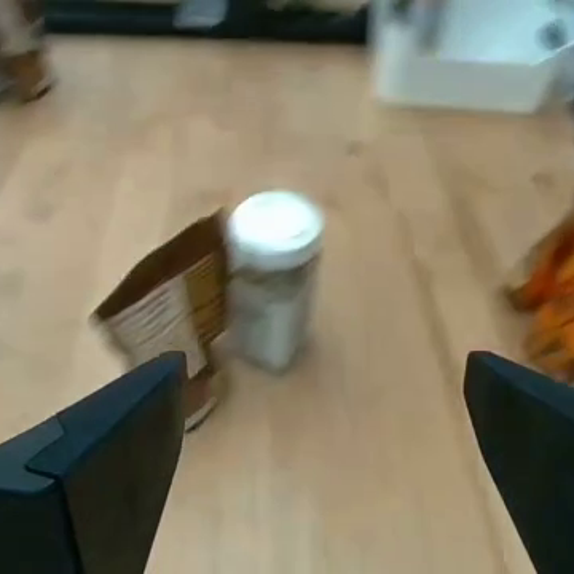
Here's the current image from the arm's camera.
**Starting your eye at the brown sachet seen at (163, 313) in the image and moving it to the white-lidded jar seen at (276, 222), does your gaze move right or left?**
right

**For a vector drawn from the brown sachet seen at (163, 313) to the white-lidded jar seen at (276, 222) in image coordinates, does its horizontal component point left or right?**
right

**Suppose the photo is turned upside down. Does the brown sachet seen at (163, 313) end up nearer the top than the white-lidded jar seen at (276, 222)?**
yes

